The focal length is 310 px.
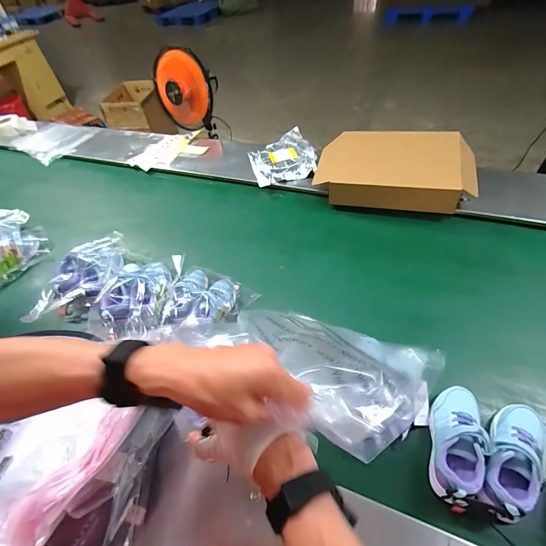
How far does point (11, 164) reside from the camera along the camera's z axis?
4.688 feet

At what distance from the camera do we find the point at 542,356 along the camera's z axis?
620mm

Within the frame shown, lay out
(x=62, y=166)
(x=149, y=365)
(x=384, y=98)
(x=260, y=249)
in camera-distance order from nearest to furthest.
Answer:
1. (x=149, y=365)
2. (x=260, y=249)
3. (x=62, y=166)
4. (x=384, y=98)

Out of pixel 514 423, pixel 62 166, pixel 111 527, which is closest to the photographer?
pixel 111 527

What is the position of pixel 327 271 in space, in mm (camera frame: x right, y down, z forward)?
(150, -5, 856)

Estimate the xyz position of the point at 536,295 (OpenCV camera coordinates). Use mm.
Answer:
(577, 48, 686)

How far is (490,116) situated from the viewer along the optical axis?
1824 millimetres

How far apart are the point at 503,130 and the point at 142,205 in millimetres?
1997

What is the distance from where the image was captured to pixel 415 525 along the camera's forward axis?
18.59 inches

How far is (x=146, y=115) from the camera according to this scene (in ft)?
6.557

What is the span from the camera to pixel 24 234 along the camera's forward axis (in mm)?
1008

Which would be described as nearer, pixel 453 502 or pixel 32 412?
pixel 32 412

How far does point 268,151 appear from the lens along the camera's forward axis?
3.556 ft

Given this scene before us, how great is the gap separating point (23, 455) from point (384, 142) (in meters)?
1.050

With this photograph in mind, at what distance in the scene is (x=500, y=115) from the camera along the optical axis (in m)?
1.794

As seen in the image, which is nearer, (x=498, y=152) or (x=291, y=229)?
(x=291, y=229)

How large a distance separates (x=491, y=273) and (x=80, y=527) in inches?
34.93

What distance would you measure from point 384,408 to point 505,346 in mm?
441

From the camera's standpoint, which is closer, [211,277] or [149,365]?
[149,365]

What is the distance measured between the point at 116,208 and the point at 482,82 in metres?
2.201

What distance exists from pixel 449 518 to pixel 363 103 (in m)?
2.534

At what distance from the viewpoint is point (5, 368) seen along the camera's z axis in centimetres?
26.1

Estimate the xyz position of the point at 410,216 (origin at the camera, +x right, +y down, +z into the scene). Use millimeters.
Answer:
(378, -156, 861)
